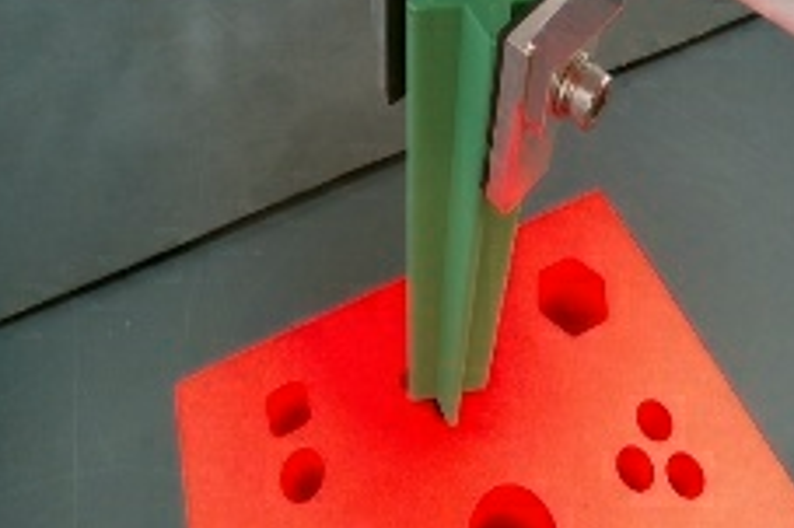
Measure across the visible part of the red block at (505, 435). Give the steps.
Physical size ≈ 24.5 cm
Opposite edges: (183, 435), (757, 435)
Size in pixels = 757 - 183 = 574 px
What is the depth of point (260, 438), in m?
0.24
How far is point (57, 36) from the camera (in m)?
0.32
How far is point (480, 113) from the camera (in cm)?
13.2
